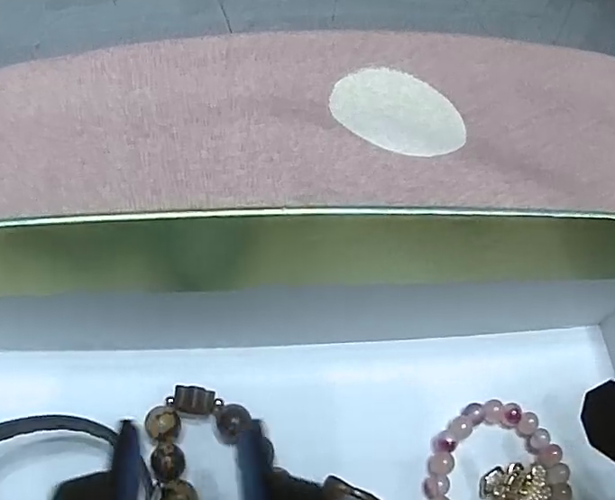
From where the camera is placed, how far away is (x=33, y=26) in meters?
1.020

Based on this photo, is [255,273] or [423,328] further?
[423,328]

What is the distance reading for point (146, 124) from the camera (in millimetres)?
246

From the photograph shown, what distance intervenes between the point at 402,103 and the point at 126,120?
14.0 centimetres

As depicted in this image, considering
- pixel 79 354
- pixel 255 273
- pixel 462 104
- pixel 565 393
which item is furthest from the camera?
pixel 462 104

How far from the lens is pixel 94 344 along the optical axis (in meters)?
0.171

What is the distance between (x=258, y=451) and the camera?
0.344ft

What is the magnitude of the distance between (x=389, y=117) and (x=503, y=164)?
0.063 meters

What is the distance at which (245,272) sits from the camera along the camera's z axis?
0.148 m

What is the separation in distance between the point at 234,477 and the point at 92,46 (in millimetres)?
1043

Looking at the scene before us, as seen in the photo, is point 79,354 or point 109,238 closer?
point 109,238

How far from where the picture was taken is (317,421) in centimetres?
17.7

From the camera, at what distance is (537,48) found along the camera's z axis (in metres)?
0.341

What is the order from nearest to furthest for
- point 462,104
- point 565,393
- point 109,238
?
point 109,238 → point 565,393 → point 462,104

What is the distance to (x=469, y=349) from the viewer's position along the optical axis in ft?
0.658

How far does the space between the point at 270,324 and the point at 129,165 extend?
105mm

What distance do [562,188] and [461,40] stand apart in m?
0.119

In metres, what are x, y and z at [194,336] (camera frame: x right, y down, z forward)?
(-0.036, 0.028, 0.174)

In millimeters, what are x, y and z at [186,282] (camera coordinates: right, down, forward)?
(-33, 9, 148)

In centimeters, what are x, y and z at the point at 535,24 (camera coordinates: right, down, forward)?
(64.3, -60.5, 133.3)

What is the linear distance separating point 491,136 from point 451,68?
0.182 ft

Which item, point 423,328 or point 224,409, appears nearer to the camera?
point 224,409

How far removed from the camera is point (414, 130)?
0.270 m
